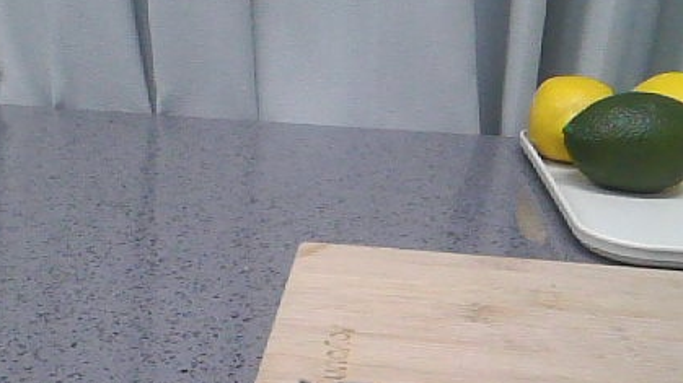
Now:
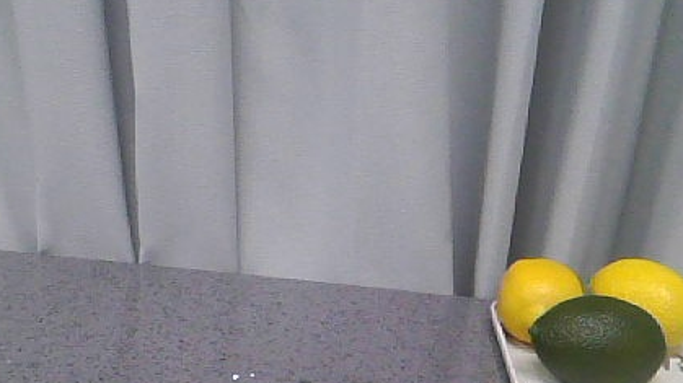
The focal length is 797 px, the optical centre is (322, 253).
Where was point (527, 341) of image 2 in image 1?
[561, 157]
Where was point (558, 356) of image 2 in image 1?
[594, 151]
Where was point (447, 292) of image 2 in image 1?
[473, 131]
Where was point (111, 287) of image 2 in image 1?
[130, 133]
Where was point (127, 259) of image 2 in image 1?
[144, 110]
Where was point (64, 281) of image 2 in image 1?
[82, 129]
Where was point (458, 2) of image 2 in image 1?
out of view
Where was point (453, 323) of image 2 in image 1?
[482, 154]
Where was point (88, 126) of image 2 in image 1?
out of view
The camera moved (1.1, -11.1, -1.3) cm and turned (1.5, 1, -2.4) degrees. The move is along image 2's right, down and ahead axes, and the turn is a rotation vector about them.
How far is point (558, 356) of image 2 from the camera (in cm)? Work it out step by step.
Match in image 1: (594, 151)
Lens distortion: small
With the camera's turn undone = (594, 151) rotated by (-1.5, -1, 2.4) degrees = (581, 184)
Shift in y = 184 − 356 = -172 px
Pixels from centre = 184 − 253 = -69 px
Depth = (focal length × move down − pixels from centre × move ahead) / shift = (797 × (-11.1) − (-69) × (-1.3)) / (-172) = (-8846.7 − 89.7) / (-172) = -8936.4 / (-172) = 52.0 cm
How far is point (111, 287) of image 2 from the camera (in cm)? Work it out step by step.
Match in image 1: (130, 133)
Lens distortion: small
With the camera's turn undone = (130, 133) rotated by (-1.5, -1, 2.4) degrees = (121, 146)
Shift in y = 146 − 287 = -141 px
Pixels from centre = 146 − 253 = -107 px
Depth = (focal length × move down − pixels from centre × move ahead) / shift = (797 × (-11.1) − (-107) × (-1.3)) / (-141) = (-8846.7 − 139.1) / (-141) = -8985.8 / (-141) = 63.7 cm
